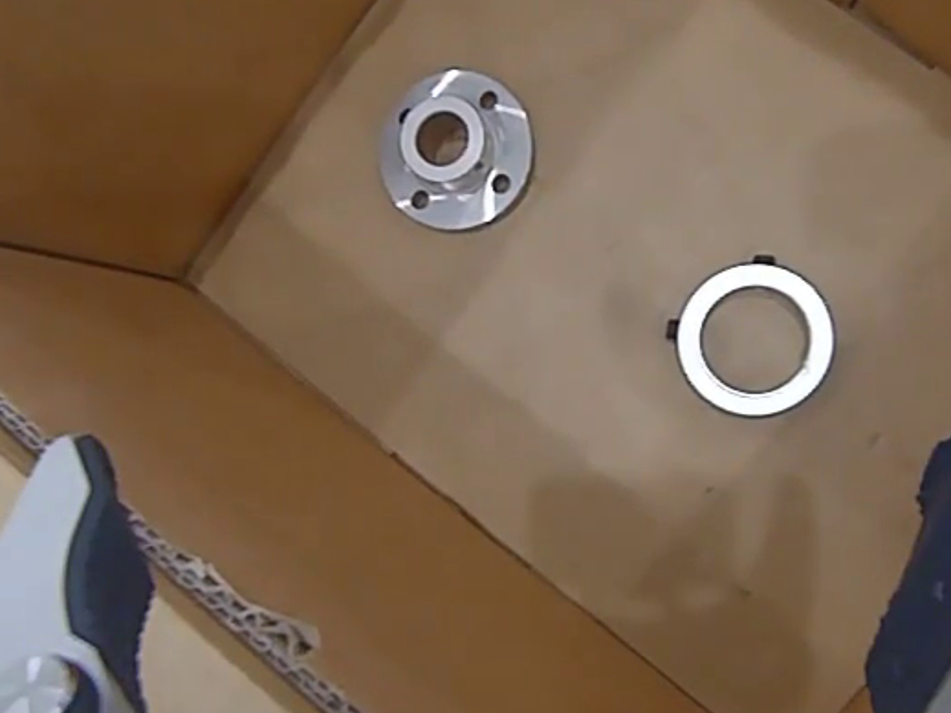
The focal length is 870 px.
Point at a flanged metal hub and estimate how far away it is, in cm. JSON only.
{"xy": [455, 145], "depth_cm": 31.2}
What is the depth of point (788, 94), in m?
0.296
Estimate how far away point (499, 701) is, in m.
0.209
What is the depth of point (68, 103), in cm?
23.4
